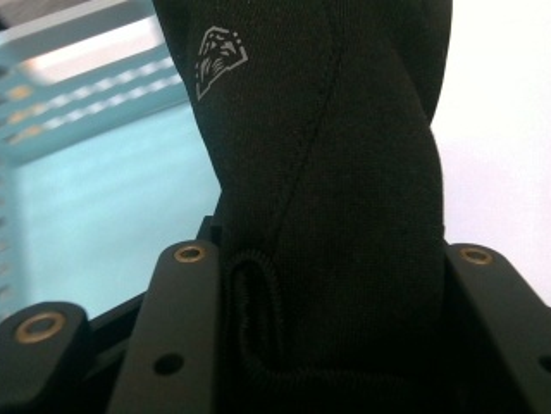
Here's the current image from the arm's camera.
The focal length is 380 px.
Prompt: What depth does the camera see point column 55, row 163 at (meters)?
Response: 0.264 meters

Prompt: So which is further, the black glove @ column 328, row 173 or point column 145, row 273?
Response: point column 145, row 273

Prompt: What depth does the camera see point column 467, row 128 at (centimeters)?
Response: 24.5 centimeters

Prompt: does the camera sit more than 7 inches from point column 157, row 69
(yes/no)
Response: yes

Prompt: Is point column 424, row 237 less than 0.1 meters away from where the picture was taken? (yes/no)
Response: yes

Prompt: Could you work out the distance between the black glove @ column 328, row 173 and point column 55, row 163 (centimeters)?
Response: 25.0 centimeters

